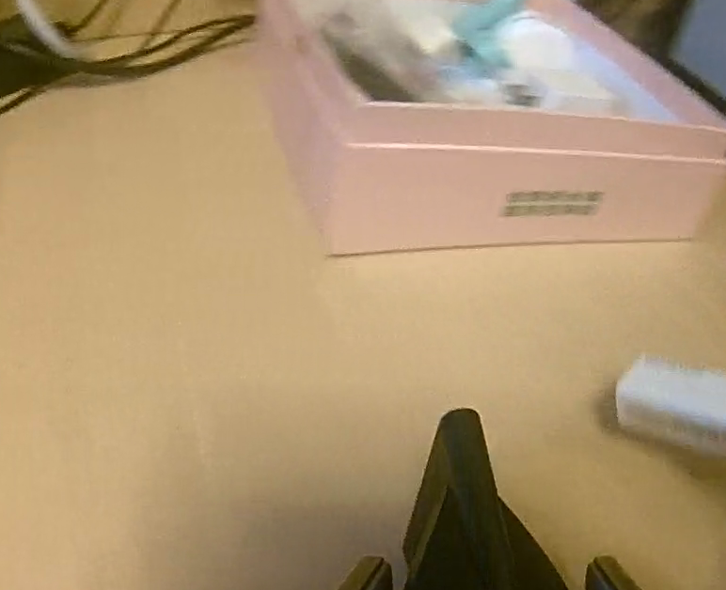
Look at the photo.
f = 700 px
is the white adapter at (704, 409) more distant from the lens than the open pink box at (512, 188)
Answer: nope
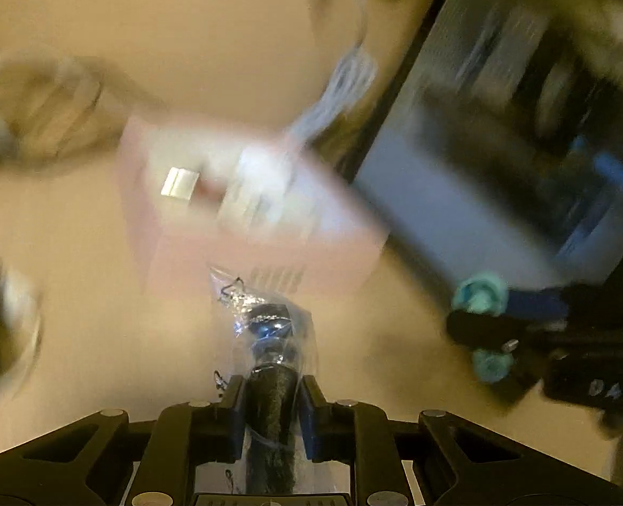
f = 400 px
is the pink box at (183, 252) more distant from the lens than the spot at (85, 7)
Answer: nope
